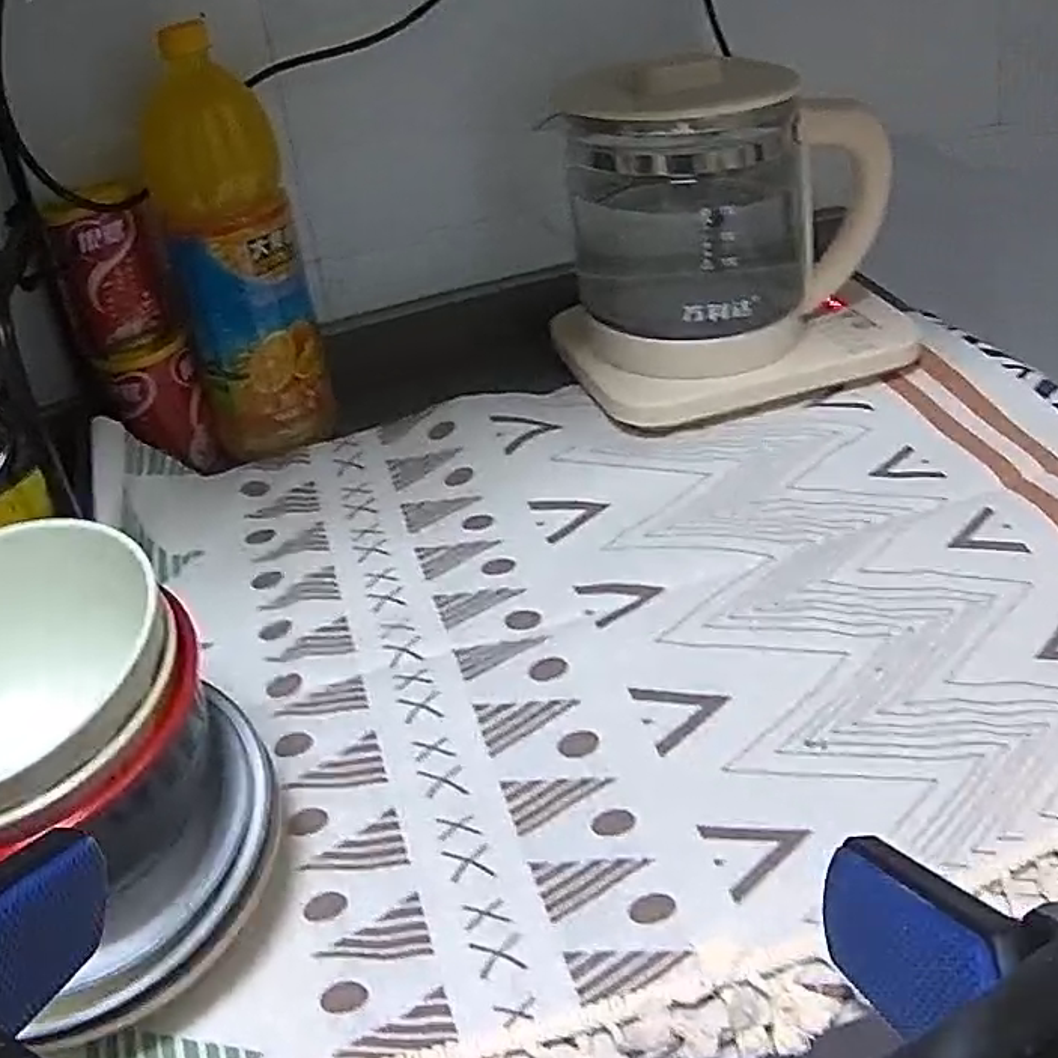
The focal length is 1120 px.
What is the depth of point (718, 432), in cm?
64.4
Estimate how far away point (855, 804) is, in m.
0.421
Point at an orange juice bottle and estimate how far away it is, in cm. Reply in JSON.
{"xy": [208, 145], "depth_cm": 58.5}
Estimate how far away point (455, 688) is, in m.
0.507
